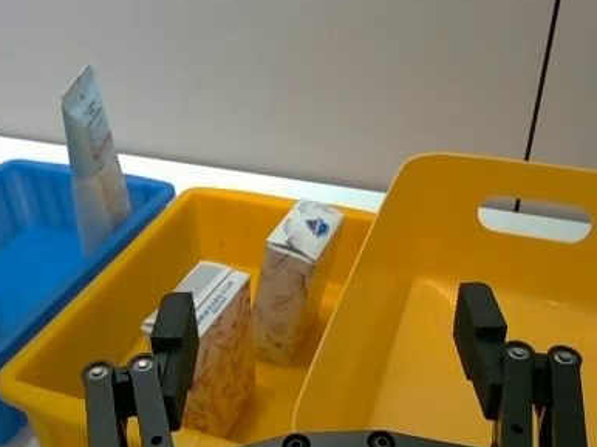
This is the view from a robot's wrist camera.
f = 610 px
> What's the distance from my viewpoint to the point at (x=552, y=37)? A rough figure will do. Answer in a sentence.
The camera is 49 cm from the point at (x=552, y=37).
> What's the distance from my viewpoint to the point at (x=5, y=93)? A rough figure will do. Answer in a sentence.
The camera is 73 cm from the point at (x=5, y=93).
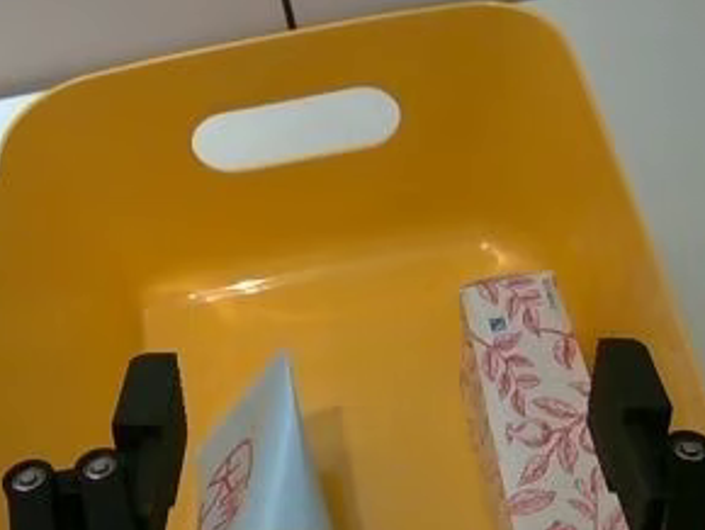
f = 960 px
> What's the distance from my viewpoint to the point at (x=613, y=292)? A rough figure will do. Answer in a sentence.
The camera is 31 cm from the point at (x=613, y=292).
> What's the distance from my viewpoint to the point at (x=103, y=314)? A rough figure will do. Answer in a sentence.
The camera is 39 cm from the point at (x=103, y=314).
